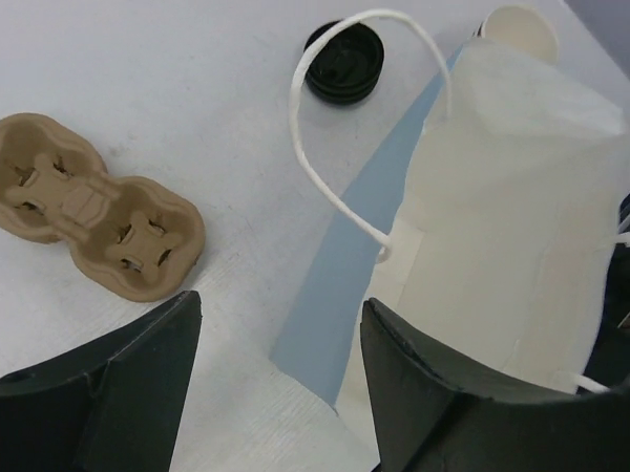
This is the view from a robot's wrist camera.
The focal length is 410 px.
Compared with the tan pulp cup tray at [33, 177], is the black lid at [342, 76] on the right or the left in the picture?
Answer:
right
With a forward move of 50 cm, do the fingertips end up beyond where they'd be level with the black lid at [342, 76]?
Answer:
Yes
